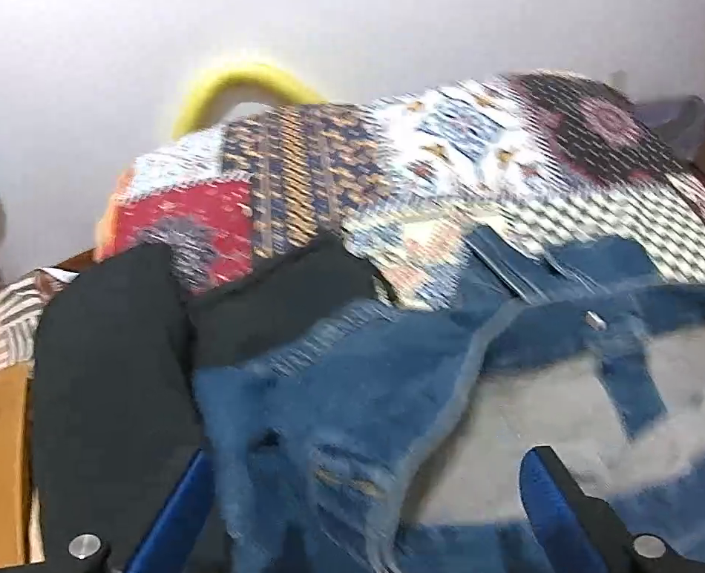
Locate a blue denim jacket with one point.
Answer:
(515, 390)

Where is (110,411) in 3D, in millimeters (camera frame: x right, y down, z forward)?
(-135, 66, 220)

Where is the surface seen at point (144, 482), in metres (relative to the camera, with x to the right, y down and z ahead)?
(-0.101, 0.091, 0.187)

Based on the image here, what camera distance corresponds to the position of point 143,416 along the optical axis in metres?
0.21

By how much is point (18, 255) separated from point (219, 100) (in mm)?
856

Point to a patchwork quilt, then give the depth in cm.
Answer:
(589,167), 47.0 cm

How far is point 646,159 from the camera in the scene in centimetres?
48.6

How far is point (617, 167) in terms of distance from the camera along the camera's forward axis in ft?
1.55

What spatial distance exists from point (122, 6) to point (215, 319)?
105.0cm

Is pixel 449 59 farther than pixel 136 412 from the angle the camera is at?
Yes

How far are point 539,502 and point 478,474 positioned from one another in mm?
121

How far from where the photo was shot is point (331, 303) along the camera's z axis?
0.28m

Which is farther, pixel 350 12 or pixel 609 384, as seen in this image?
pixel 350 12

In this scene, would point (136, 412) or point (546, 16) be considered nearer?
point (136, 412)

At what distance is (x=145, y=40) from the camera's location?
952 millimetres

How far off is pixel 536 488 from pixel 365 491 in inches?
2.64

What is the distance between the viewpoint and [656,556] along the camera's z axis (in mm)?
56

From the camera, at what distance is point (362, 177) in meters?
0.47

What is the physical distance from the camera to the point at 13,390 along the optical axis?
510mm

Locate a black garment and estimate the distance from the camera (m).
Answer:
(107,375), 0.240 m
